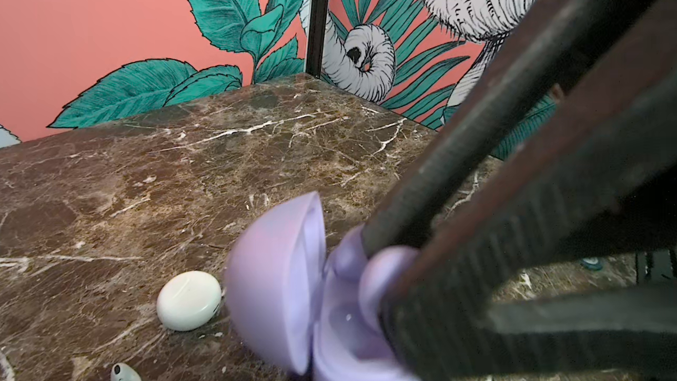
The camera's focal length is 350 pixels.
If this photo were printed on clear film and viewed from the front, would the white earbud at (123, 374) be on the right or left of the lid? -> Left
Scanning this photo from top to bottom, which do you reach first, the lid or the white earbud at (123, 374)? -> The lid
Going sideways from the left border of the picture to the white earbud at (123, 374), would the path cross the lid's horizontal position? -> No
